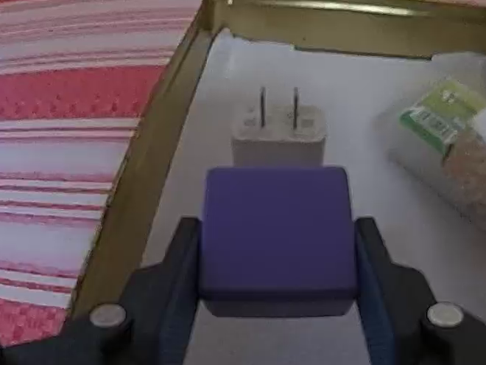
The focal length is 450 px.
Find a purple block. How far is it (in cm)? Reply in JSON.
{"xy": [278, 230], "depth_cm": 10.9}
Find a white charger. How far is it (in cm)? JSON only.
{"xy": [282, 133], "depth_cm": 17.4}
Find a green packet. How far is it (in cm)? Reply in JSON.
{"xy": [445, 110], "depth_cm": 20.8}
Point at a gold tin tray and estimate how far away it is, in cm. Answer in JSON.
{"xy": [307, 17], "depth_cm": 28.4}
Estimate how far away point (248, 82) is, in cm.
26.4
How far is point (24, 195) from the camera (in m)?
0.210
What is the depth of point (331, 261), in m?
0.103
